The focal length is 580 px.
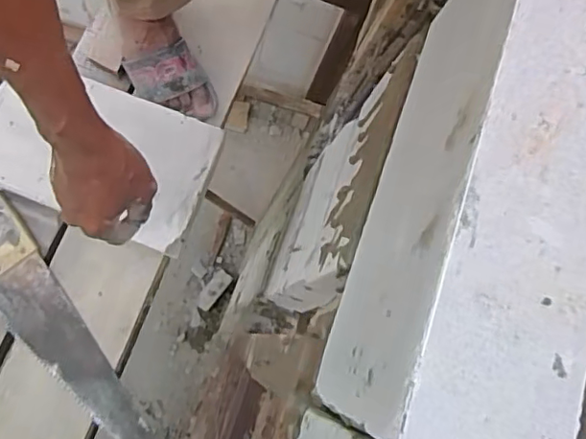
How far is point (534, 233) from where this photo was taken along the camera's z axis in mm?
292

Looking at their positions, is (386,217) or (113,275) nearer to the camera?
(386,217)

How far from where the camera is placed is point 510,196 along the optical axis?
0.293 metres

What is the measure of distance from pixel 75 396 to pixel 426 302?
714mm

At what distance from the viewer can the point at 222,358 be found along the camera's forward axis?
2476 millimetres

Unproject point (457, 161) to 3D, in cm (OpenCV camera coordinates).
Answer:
(8.5, -3.1, 31.3)

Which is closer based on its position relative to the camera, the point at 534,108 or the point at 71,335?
the point at 534,108

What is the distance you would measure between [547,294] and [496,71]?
110mm

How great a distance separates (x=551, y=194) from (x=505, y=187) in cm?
2.2

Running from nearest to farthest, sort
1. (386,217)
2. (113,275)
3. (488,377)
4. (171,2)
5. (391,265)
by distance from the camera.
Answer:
(488,377), (391,265), (386,217), (171,2), (113,275)

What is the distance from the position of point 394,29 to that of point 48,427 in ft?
2.383

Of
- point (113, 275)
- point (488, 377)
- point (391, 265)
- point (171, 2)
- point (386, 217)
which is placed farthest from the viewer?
point (113, 275)

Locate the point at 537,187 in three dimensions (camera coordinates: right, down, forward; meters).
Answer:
(0.116, -0.017, 0.296)

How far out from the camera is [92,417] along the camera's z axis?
2.756 ft

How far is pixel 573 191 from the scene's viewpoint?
11.74 inches

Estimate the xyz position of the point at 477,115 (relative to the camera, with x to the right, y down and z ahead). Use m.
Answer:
(0.094, -0.055, 0.309)

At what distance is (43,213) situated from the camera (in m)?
0.900

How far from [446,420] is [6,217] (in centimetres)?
79.7

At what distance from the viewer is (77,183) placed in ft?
1.587

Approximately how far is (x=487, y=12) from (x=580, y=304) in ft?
0.578

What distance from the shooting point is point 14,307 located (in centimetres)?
84.8

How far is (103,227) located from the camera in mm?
511
